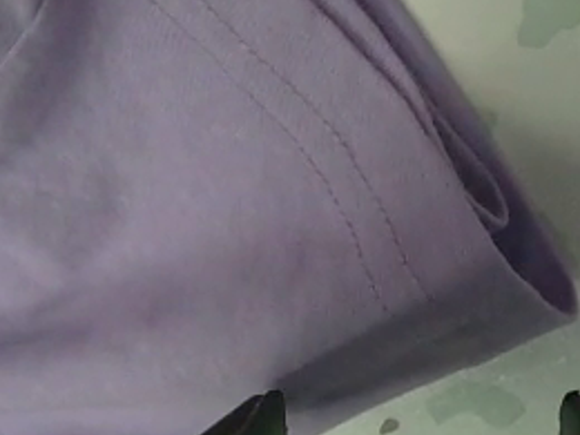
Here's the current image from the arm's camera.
Between the surface at (172,322) and the surface at (474,224), what's the distance?
A. 191 mm
B. 110 mm
C. 63 mm
=> C
Please tell me the depth of the surface at (346,322) as seen from the camera.
A. 231 mm
B. 158 mm
C. 74 mm
D. 108 mm
=> B
If I'm looking through this camera, how far away is the surface at (175,279)?
A. 368 mm
B. 172 mm
C. 785 mm
=> B
Give me the range from the camera to the surface at (172,322).
A. 173 mm
B. 102 mm
=> A
